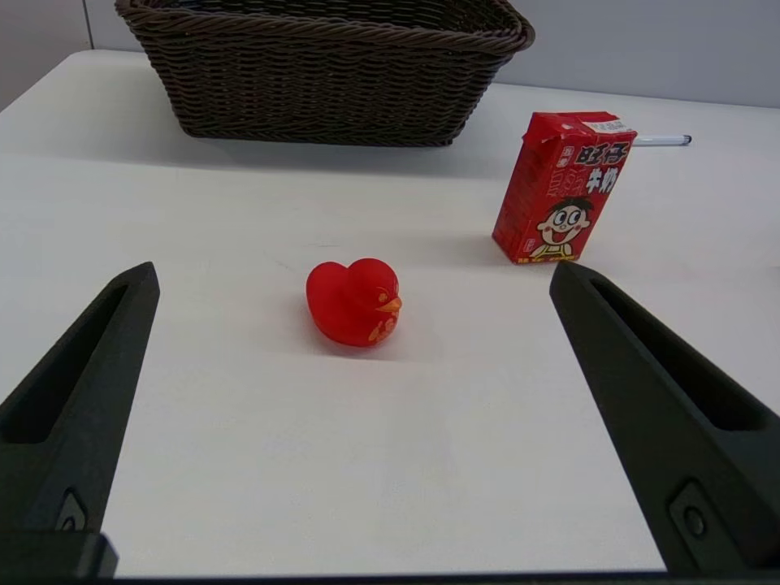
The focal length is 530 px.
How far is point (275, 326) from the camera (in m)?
0.27
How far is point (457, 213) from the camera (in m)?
0.37
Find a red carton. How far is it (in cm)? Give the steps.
Position in the image: (576, 149)
Endpoints: (528, 262), (589, 112)
Span in the image = √((589 − 528)² + (262 − 112)²) = 162 px
Actual span ≈ 9.0 cm
Depth = focal length × actual span / span in the image = 530 × 9.0 / 162 = 29.4 cm
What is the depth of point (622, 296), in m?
0.10
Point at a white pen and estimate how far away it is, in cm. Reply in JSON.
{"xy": [648, 139], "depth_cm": 50.0}
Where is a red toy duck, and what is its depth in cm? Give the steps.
Position in the image: (352, 293)
Endpoints: (308, 308), (400, 299)
Span in the image = √((400 − 308)² + (308 − 299)²) = 92 px
Actual span ≈ 4.4 cm
Depth = focal length × actual span / span in the image = 530 × 4.4 / 92 = 25.3 cm
